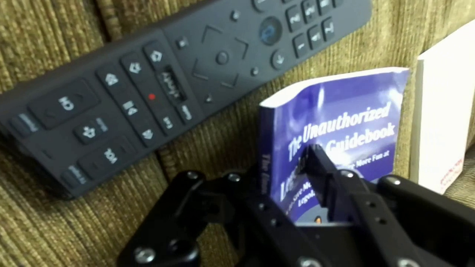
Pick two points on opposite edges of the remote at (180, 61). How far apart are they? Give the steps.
True size ≈ 4.3 cm
Edges: (157, 22), (212, 114)
Size in pixels = √((212 − 157)² + (114 − 22)²) = 107 px
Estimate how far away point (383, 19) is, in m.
0.184
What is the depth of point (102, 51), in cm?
9.7
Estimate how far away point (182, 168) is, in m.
0.144
